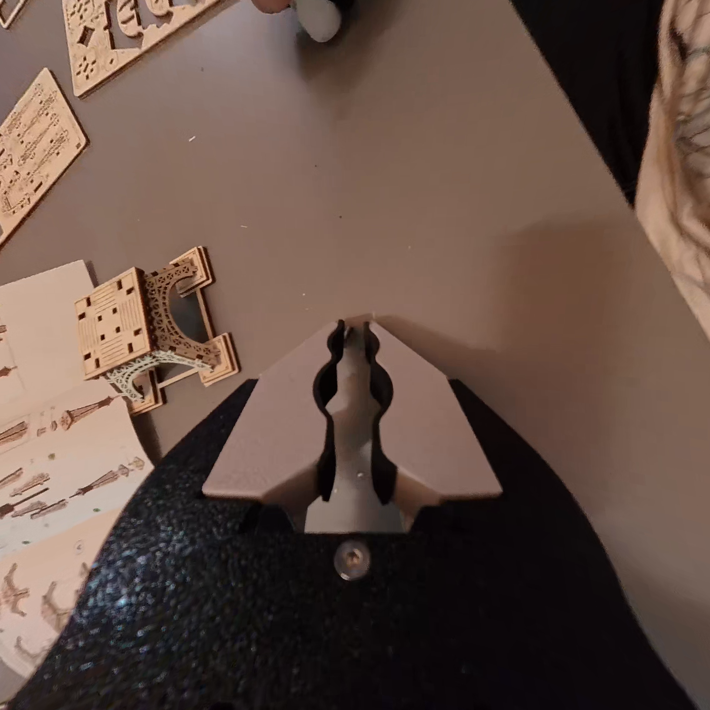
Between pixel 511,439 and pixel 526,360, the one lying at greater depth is pixel 526,360.
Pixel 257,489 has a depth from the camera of 64mm.
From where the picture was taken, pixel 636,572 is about 117mm away.
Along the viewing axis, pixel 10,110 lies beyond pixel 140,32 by 42mm.
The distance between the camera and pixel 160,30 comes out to 205mm.
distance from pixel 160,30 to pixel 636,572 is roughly 404mm
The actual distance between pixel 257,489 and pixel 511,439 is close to 63mm.
